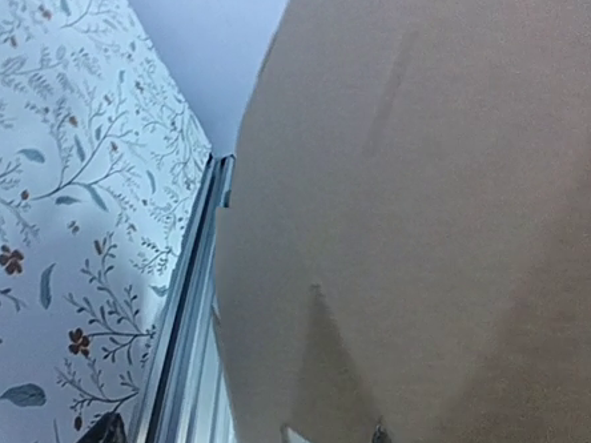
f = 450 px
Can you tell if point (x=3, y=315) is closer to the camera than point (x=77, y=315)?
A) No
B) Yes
B

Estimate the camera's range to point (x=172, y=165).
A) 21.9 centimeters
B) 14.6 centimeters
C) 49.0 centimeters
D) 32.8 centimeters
C

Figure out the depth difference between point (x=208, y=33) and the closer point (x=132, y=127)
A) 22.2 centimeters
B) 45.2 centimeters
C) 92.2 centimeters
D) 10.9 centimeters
A

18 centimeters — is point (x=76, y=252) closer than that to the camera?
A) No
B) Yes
A

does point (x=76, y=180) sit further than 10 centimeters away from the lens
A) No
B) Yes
B

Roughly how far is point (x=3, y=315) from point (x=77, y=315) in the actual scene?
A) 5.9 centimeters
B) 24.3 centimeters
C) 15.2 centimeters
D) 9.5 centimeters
A

